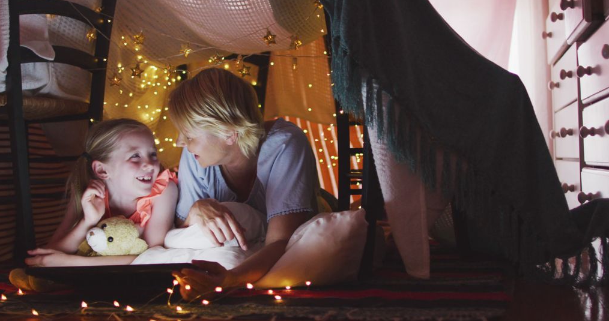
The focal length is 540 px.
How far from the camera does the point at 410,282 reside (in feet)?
3.62

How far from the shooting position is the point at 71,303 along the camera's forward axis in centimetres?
104

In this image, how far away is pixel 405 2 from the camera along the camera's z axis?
1088 mm

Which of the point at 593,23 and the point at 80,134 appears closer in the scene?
the point at 593,23

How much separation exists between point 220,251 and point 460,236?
2.23ft

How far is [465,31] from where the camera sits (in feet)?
7.35

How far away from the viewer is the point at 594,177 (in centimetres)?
126

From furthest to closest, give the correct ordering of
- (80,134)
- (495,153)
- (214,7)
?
(80,134) > (214,7) > (495,153)

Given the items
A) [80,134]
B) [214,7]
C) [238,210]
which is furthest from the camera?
[80,134]

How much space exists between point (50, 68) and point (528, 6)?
176 centimetres

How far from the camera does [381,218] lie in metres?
1.77

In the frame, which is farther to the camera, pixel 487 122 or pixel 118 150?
pixel 118 150

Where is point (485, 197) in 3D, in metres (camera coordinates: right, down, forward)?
(0.36, 0.07, 1.07)

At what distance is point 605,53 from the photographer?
1092 millimetres

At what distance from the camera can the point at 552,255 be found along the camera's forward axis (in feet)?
3.54

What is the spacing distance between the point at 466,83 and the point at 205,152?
23.6 inches

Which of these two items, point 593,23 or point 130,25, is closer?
point 593,23

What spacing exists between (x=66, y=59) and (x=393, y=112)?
3.45 ft

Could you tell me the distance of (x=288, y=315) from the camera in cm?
88

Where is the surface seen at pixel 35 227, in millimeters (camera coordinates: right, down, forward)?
(-911, 228, 1836)

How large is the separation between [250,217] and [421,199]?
418 millimetres

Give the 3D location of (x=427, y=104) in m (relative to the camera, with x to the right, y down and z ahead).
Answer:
(0.24, -0.11, 1.05)

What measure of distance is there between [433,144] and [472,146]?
3.1 inches
